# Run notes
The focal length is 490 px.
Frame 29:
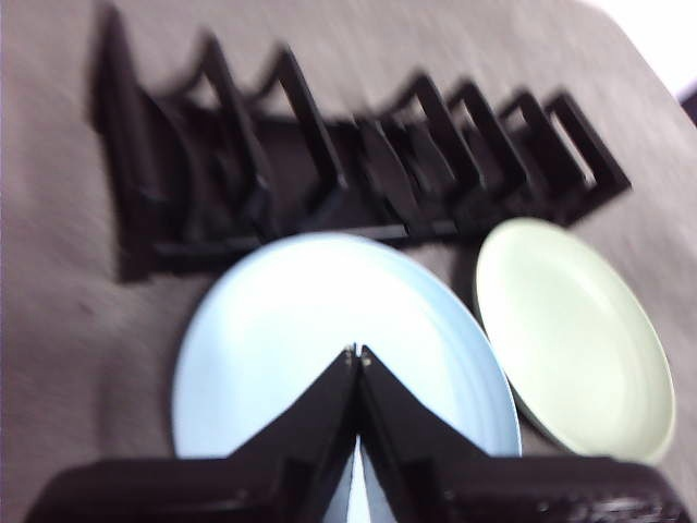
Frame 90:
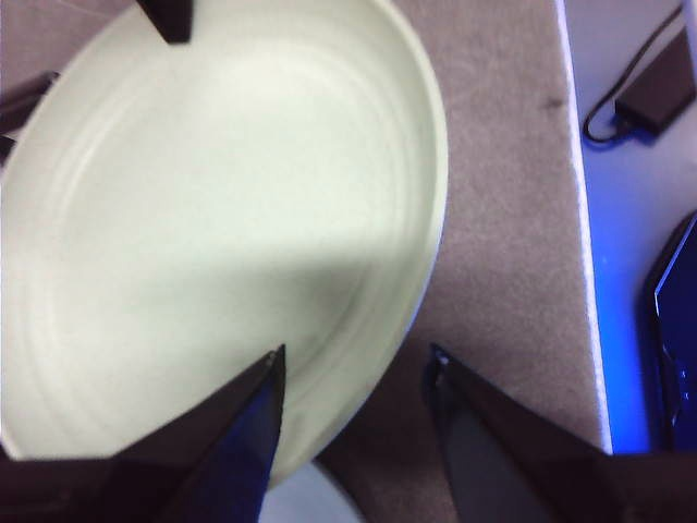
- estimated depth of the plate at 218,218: 8.4 inches.
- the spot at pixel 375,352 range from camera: 6.0 inches.
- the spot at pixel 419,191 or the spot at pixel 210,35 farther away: The spot at pixel 210,35.
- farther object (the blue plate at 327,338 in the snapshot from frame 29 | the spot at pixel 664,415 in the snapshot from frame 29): The spot at pixel 664,415 in the snapshot from frame 29.
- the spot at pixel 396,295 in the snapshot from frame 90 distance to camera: 6.6 inches.
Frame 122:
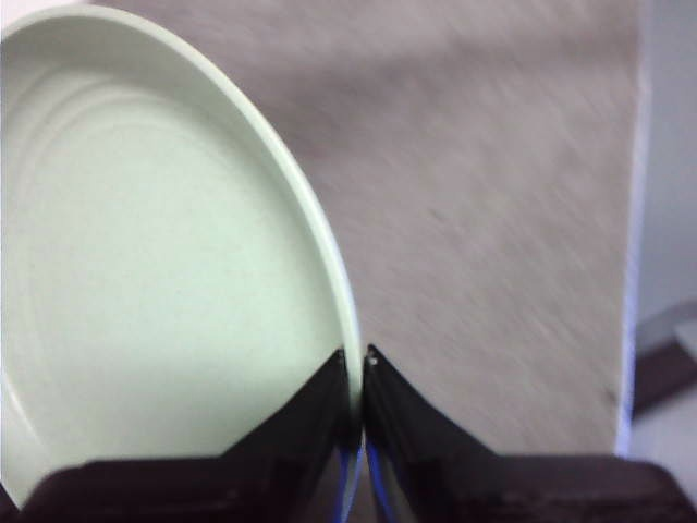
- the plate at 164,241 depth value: 6.4 inches.
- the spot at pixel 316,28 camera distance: 22.9 inches.
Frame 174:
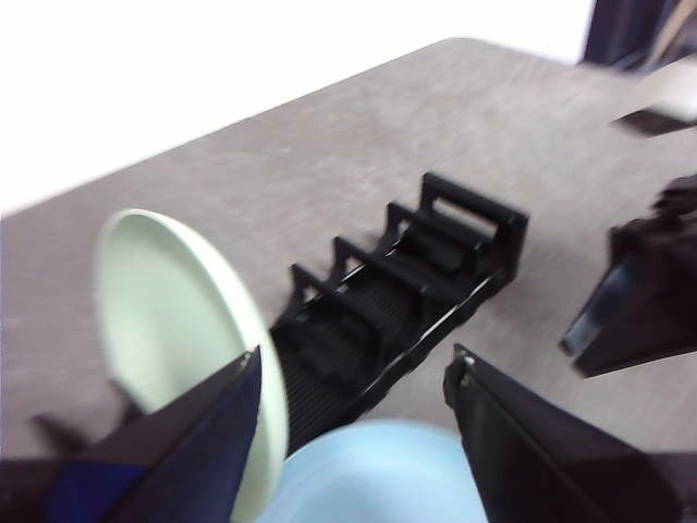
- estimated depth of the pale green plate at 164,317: 13.8 inches.
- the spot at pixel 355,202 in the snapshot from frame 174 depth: 24.2 inches.
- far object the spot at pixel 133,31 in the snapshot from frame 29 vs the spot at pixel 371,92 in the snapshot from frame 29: The spot at pixel 371,92 in the snapshot from frame 29.
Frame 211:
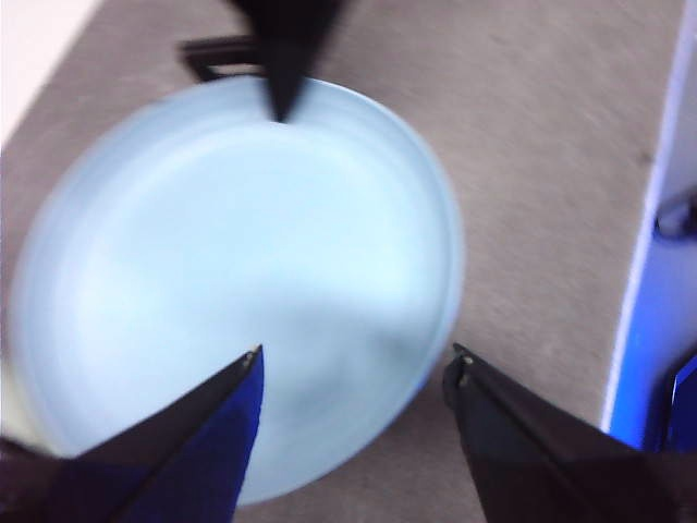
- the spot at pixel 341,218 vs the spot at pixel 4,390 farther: The spot at pixel 4,390.
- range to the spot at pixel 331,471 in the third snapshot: 3.7 inches.
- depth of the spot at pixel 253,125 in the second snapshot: 8.6 inches.
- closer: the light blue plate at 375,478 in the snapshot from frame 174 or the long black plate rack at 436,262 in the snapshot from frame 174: The light blue plate.
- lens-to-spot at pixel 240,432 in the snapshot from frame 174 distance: 4.3 inches.
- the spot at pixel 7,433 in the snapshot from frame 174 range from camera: 16.0 inches.
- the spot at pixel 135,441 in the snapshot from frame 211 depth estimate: 3.3 inches.
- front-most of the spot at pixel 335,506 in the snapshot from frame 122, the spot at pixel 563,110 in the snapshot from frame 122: The spot at pixel 335,506 in the snapshot from frame 122.
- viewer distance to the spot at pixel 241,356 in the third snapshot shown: 6.2 inches.
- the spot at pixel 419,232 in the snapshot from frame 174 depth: 19.4 inches.
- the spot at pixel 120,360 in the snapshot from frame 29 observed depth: 9.7 inches.
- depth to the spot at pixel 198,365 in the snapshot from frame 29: 10.2 inches.
